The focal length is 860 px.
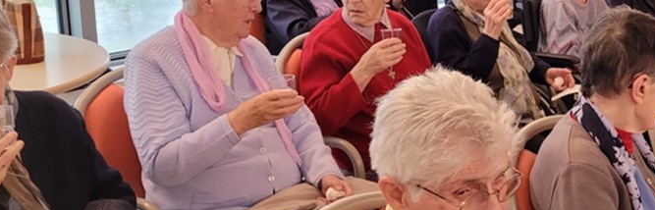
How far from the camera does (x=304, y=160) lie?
2.29 metres

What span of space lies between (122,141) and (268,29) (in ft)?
4.97

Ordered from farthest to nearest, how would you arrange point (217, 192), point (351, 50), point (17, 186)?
point (351, 50)
point (217, 192)
point (17, 186)

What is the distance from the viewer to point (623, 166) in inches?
64.4

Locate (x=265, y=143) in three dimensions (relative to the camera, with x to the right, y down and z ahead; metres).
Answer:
(-0.15, 0.09, 2.18)

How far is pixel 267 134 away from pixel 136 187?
35 centimetres

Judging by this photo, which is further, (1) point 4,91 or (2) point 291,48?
(2) point 291,48

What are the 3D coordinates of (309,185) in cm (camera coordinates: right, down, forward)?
(-4, 20, 217)

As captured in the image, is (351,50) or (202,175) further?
(351,50)

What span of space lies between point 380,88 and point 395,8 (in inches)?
55.8

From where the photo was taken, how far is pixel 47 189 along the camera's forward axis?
1.73 meters

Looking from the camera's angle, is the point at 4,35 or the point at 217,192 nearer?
the point at 4,35

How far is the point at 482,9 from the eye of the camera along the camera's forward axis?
9.72 feet

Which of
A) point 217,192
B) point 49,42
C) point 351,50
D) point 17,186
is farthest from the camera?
point 49,42

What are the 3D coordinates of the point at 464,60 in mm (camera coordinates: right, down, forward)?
(446, -146, 2800)

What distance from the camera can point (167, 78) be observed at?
214 cm

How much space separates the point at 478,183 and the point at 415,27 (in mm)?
1670

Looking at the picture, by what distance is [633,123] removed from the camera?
5.76ft

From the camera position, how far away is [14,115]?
66.3 inches

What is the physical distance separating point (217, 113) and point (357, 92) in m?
0.43

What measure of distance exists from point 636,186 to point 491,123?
0.52 m

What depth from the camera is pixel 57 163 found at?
1765mm

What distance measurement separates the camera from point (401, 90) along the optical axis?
1.35 m
